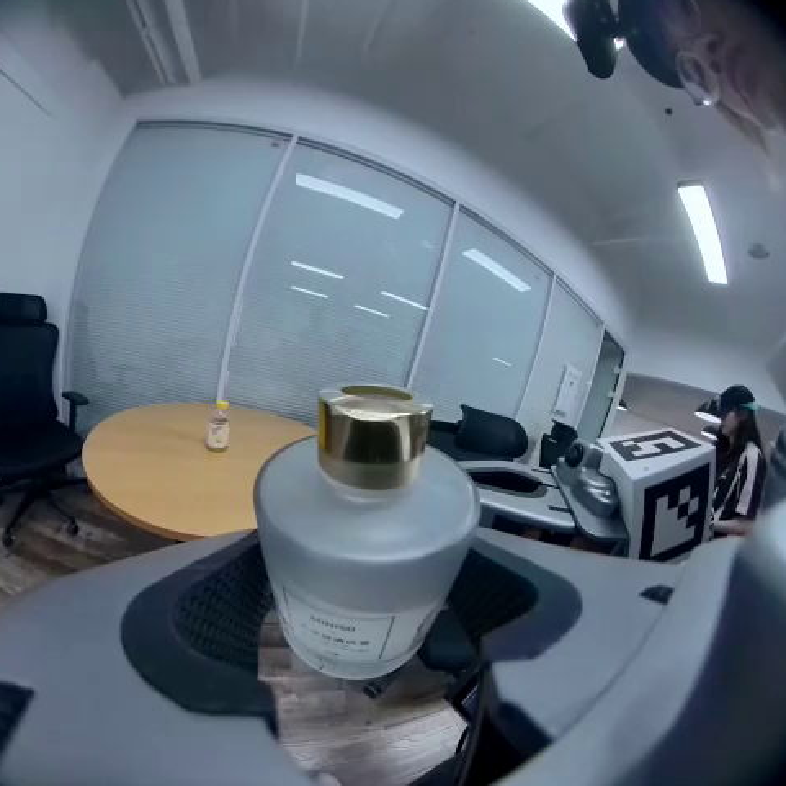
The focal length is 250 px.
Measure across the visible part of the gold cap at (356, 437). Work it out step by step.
Actual span: about 2.4 cm
Opposite edges: (317, 437), (427, 437)
Span in the image = 427 - 317 = 110 px
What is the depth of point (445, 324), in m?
1.51
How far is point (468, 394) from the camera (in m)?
1.70
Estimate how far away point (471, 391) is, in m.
1.70
